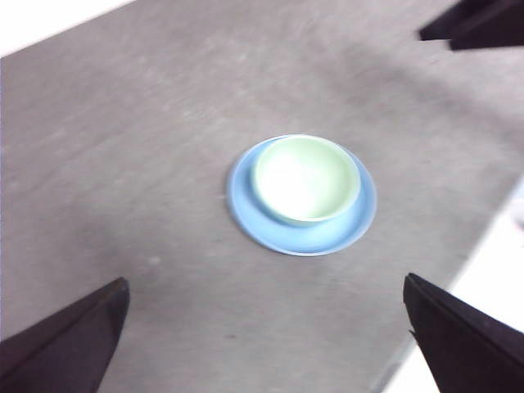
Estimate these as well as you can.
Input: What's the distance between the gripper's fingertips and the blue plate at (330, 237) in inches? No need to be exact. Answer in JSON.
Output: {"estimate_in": 15}
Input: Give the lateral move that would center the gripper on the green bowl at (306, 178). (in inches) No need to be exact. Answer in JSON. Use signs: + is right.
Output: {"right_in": 2}
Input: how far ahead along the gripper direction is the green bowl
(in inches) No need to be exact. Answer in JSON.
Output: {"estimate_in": 16}
